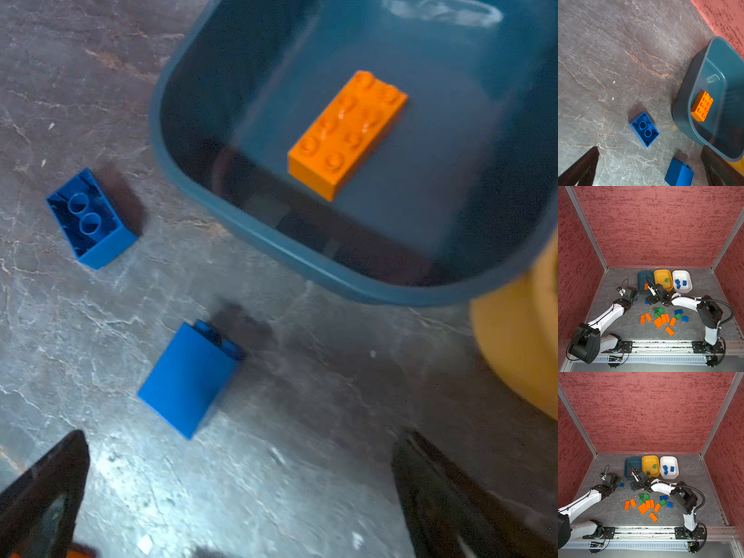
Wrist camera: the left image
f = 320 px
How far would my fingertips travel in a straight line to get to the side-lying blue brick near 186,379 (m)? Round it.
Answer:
The fingertips are 0.05 meters from the side-lying blue brick near 186,379.
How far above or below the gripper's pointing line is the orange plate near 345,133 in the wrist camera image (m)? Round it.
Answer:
0.07 meters up.
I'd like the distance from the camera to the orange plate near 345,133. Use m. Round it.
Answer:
Looks like 0.17 meters.
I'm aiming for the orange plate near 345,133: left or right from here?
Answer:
Pretty sure it's right.
